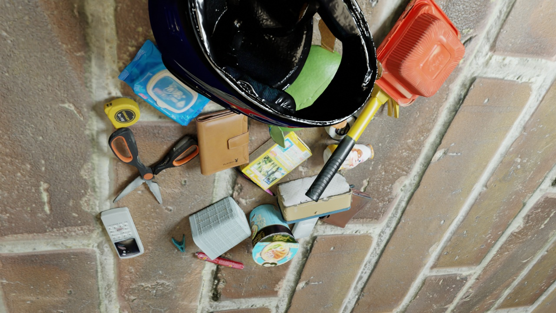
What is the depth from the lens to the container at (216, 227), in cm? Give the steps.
Edge pixels: (193, 241), (245, 214)
Real span across the view ≈ 13.4 cm
Apparent span = √((245 − 193)² + (241 − 214)²) = 59 px
Focal length ≈ 400 px
Distance = focal length × real span / apparent span = 400 × 13.4 / 59 = 90.8 cm
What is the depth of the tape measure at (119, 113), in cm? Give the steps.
Edge pixels: (104, 112), (140, 112)
Real span across the view ≈ 6.4 cm
Apparent span = 140 − 104 = 36 px
Distance = focal length × real span / apparent span = 400 × 6.4 / 36 = 71.1 cm
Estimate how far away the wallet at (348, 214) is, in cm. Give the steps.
Edge pixels: (330, 224), (364, 192)
Real span across the view ≈ 12.0 cm
Apparent span = √((364 − 330)² + (224 − 192)²) = 47 px
Distance = focal length × real span / apparent span = 400 × 12.0 / 47 = 102.1 cm
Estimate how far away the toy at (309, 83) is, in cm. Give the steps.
Edge pixels: (333, 34), (280, 146)
Real span across the view ≈ 23.5 cm
Apparent span = √((333 − 280)² + (146 − 34)²) = 124 px
Distance = focal length × real span / apparent span = 400 × 23.5 / 124 = 75.8 cm
